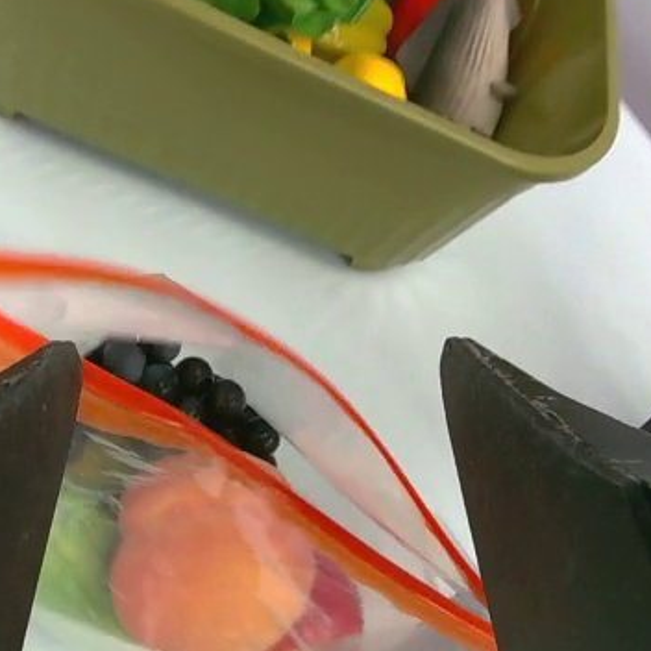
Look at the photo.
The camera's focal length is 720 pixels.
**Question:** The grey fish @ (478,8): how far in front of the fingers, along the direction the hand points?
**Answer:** 36.9 cm

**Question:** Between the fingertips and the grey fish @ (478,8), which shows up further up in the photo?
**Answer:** the grey fish @ (478,8)

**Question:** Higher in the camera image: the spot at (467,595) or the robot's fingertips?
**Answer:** the robot's fingertips

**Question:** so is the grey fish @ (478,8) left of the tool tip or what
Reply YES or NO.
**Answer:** NO

